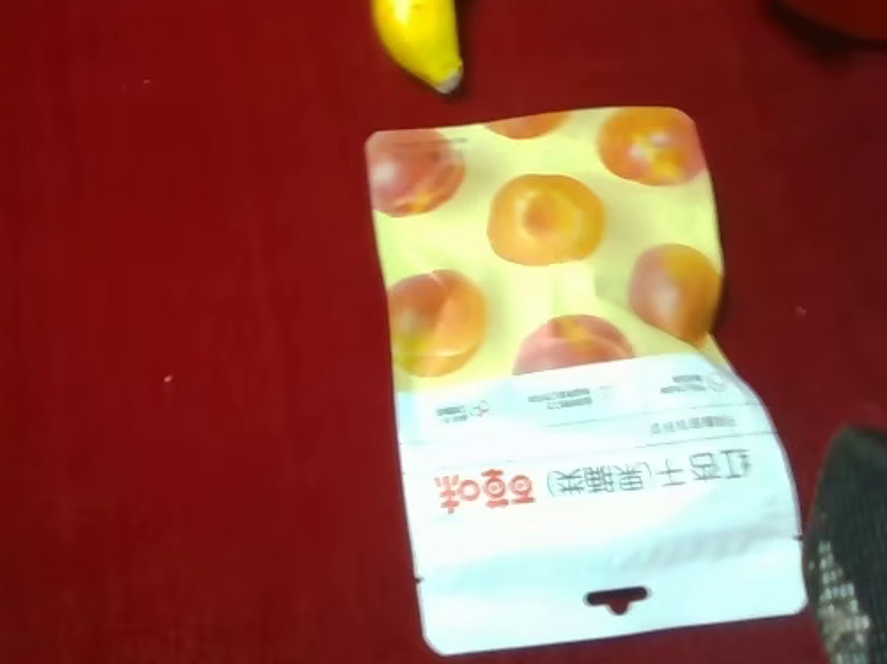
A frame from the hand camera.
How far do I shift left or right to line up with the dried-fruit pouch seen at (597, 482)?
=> right: 92 millimeters
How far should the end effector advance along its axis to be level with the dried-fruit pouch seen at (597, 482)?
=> roughly 215 millimeters
